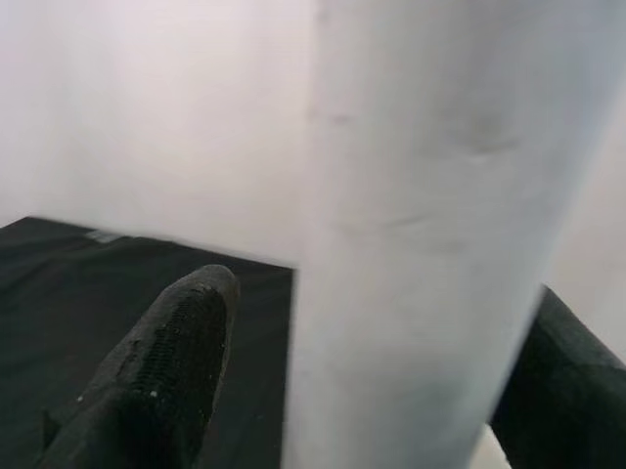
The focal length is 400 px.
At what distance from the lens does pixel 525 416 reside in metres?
0.070

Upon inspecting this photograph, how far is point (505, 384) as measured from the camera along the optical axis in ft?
0.228

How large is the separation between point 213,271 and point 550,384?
72mm

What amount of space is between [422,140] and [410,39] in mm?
14

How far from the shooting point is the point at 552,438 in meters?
0.065

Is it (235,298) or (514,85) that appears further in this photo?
(235,298)

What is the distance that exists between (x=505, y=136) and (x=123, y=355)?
0.227 feet

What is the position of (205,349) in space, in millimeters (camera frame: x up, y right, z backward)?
(-22, -21, -74)

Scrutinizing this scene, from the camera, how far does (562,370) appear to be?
0.064 metres

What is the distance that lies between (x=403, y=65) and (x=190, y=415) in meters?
0.064

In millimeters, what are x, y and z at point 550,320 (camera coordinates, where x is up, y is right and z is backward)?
(-15, 41, -69)

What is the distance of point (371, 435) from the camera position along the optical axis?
0.216 feet

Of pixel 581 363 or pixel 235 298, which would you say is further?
pixel 235 298

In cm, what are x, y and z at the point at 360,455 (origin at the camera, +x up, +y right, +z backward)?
(-3.8, 0.8, -6.8)

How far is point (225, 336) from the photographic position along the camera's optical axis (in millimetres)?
87

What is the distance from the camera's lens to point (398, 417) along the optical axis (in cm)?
6.4

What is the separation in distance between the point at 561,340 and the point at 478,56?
0.158 ft

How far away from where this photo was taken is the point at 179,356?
67mm

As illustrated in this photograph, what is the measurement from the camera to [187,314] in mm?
75

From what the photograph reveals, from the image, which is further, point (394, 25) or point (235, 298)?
point (235, 298)
